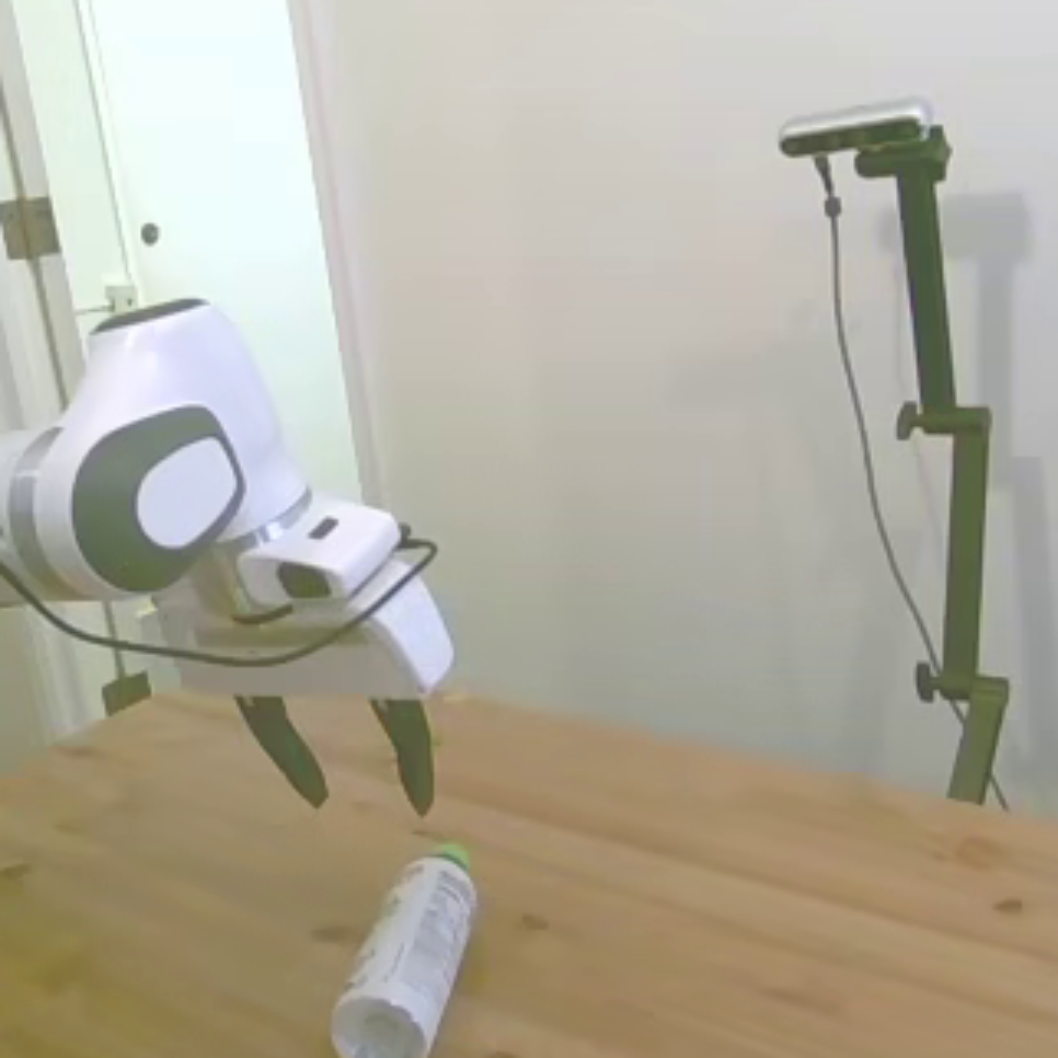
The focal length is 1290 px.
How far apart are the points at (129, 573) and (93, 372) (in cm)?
11.6
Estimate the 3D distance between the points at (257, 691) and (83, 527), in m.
0.23
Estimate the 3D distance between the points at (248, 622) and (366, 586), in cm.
8.4
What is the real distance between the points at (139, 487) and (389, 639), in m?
0.17
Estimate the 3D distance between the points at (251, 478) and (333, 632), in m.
0.11
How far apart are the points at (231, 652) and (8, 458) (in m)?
0.20
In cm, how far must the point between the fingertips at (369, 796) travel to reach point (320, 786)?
4.0
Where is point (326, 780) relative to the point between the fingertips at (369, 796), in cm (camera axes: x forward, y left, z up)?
2.6, 3.0, 0.5
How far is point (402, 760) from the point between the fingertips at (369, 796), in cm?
6.5
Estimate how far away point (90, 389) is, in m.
0.68
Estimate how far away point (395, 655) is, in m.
0.74
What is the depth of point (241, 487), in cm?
69.6
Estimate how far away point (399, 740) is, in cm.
79.1
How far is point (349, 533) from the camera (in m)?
0.74
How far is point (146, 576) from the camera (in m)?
0.65
